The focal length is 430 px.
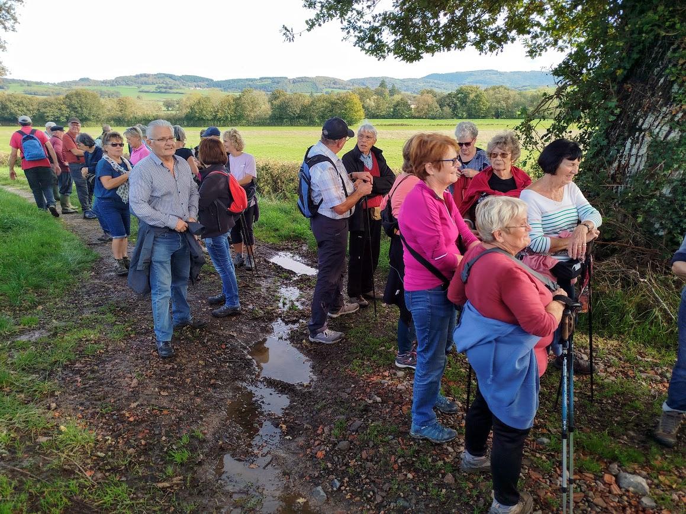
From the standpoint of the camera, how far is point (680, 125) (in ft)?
16.3

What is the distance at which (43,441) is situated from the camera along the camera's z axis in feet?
10.7

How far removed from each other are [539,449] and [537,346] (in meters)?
1.25

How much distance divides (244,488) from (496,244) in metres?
2.37

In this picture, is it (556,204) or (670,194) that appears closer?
(556,204)

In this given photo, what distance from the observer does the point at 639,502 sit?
2.77 m

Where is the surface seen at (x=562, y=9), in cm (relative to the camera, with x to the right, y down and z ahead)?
(405, -458, 793)

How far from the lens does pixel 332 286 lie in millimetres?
4707

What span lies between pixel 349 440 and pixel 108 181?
5.03 metres

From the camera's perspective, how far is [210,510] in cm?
281

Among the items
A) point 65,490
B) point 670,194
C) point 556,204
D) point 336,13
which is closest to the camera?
point 65,490

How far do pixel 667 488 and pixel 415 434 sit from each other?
5.51ft

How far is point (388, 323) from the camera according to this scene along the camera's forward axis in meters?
5.36

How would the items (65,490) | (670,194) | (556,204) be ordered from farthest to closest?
(670,194)
(556,204)
(65,490)

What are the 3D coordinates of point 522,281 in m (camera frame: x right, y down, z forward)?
(0.92, 0.13, 2.21)

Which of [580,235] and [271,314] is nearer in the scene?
[580,235]

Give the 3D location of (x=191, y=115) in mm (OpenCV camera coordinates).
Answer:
(-18062, -16933, 51219)

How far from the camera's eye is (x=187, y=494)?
294 centimetres

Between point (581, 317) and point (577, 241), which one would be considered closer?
point (577, 241)

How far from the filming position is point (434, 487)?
9.54 feet

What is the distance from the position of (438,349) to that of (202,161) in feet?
12.1

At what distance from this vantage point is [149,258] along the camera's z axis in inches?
172

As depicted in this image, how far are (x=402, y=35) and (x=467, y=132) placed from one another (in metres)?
5.18
